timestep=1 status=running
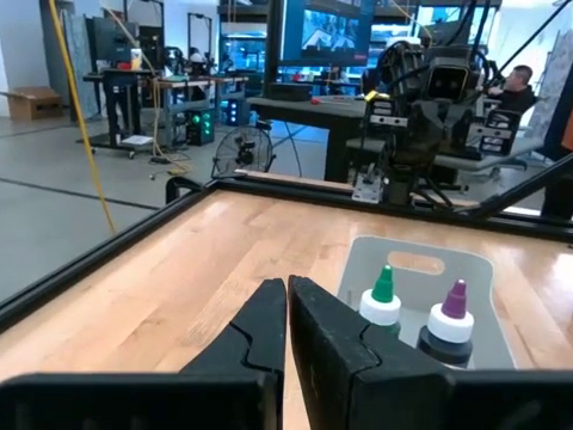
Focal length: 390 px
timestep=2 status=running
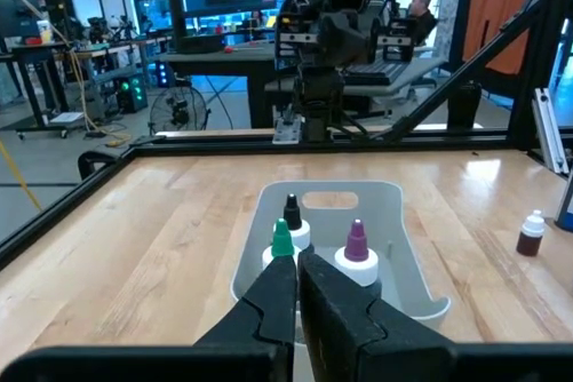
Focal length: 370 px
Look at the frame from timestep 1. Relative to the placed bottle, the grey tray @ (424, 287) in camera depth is farther.
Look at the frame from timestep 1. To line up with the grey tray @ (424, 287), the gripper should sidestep right.
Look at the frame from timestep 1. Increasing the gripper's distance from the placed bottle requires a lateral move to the left.
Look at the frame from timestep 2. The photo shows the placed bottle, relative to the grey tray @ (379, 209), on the right.
